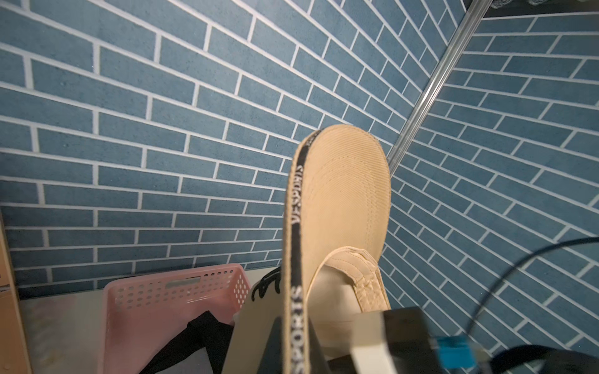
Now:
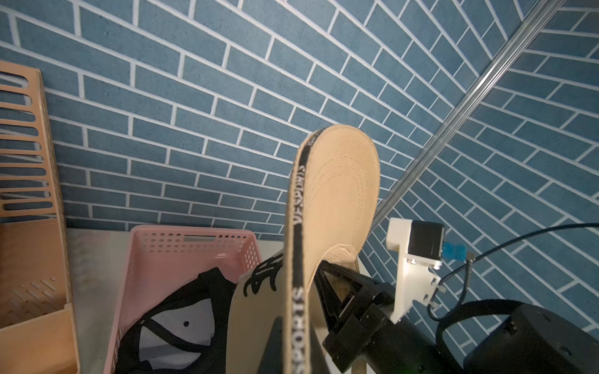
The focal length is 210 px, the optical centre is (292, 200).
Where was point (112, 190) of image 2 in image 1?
[76, 247]
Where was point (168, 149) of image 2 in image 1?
[140, 192]
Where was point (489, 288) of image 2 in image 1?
[467, 277]
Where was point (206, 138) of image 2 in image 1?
[181, 176]
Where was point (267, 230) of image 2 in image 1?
[252, 259]
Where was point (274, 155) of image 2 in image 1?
[252, 183]
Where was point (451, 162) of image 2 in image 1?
[413, 167]
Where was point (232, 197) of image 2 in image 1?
[213, 231]
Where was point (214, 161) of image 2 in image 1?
[191, 198]
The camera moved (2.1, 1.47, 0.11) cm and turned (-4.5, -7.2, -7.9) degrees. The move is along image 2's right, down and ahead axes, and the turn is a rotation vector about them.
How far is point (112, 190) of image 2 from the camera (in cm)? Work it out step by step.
Same point in image 1: (76, 247)
Lens distortion: small
Corrected for the turn = (76, 247) rotated by (4.5, 7.2, 7.9) degrees = (123, 201)
Disparity in x = 123 - 112 = 11 px
Pixels from centre = 123 - 292 = -169 px
Depth = (focal length × move right - pixels from centre × move ahead) / disparity = (210 × 2.1 - (-169) × 0.11) / 11 = (441 - (-18.59)) / 11 = 459.59 / 11 = 41.8 cm
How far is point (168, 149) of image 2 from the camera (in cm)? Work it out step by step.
Same point in image 1: (140, 192)
Lens distortion: small
Corrected for the turn = (140, 192) rotated by (4.5, 7.2, 7.9) degrees = (179, 159)
Disparity in x = 179 - 168 = 11 px
Pixels from centre = 179 - 292 = -113 px
Depth = (focal length × move right - pixels from centre × move ahead) / disparity = (210 × 2.1 - (-113) × 0.11) / 11 = (441 - (-12.43)) / 11 = 453.43 / 11 = 41.2 cm
